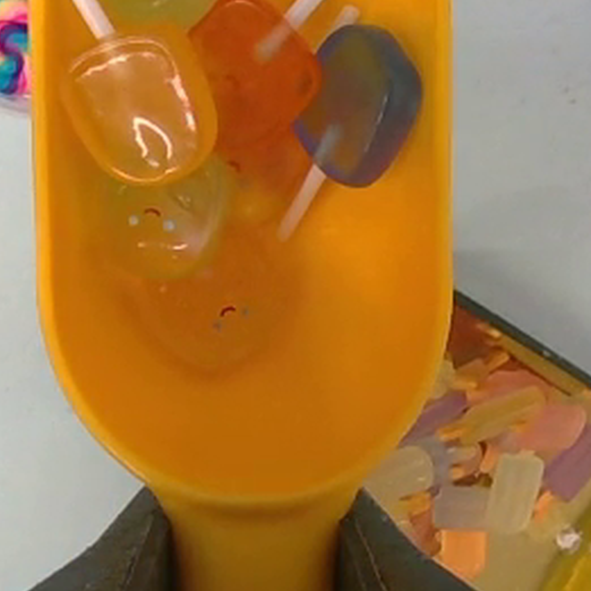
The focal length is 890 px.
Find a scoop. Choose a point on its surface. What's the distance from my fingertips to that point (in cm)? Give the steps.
Where the fingertips would meet: at (249, 482), depth ≈ 14.9 cm
Scoop: at (257, 454), depth ≈ 11.7 cm
Forward = object depth - fingertip depth = 11.7 - 14.9 = -3.2 cm
Right of the fingertips ≈ 0.1 cm
Down from the fingertips ≈ -0.7 cm
Total distance = sqrt(forward^2 + right^2 + down^2) = sqrt((-3.2)^2 + 0.1^2 + (-0.7)^2) = 3.3 cm
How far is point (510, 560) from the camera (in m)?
0.309
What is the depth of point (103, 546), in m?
0.108
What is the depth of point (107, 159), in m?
0.119
